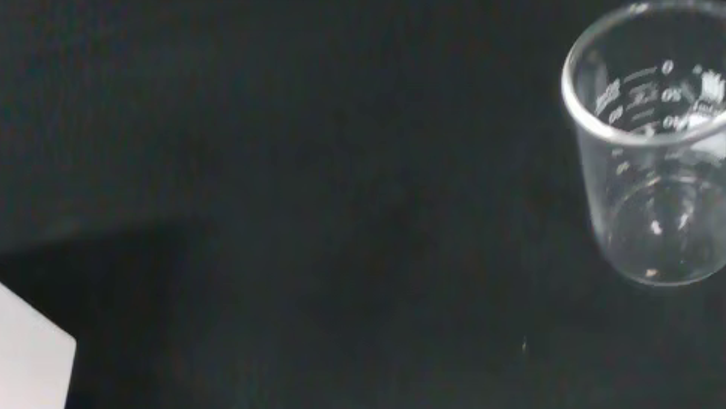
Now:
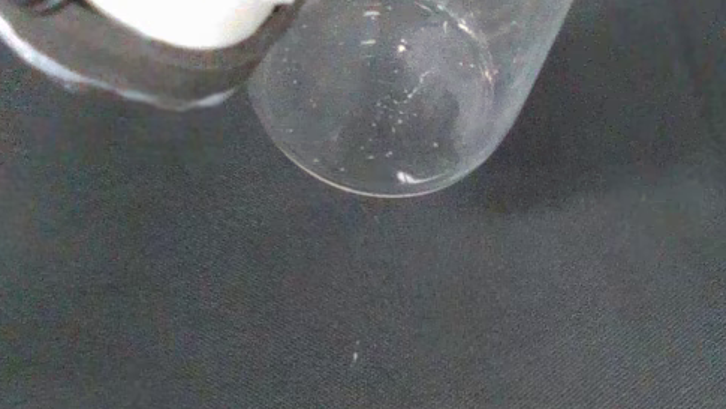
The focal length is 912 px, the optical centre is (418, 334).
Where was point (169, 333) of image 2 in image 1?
[408, 334]
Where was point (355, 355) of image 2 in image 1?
[525, 342]
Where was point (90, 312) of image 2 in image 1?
[359, 323]
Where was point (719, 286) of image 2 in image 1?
out of view
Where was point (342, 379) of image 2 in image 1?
[517, 359]
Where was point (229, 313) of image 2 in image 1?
[444, 319]
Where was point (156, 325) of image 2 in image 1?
[399, 330]
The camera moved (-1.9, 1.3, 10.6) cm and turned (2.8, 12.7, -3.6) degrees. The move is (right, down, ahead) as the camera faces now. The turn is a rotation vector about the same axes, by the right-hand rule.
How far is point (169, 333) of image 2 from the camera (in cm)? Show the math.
Match in image 1: (408, 334)
Lens distortion: small
With the camera's turn undone = (408, 334) rotated by (-2.8, -12.7, 3.6) degrees = (200, 372)
Parallax in y = 372 - 333 = 39 px
Pixels from centre = 372 - 334 = 38 px
Depth = (focal length * move down - pixels from centre * move ahead) / parallax = (912 * 1.3 - 38 * 10.6) / 39 = (1185.6 - 402.8) / 39 = 782.8 / 39 = 20.1 cm
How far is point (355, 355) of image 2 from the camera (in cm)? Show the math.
Match in image 1: (525, 342)
Lens distortion: small
With the camera's turn undone = (525, 342) rotated by (-2.8, -12.7, 3.6) degrees = (320, 387)
Parallax in x = 320 - 355 = -35 px
Pixels from centre = 320 - 418 = -98 px
Depth = (focal length * move right - pixels from centre * move ahead) / parallax = (912 * (-1.9) - (-98) * 10.6) / (-35) = (-1732.8 - (-1038.8)) / (-35) = -694 / (-35) = 19.8 cm
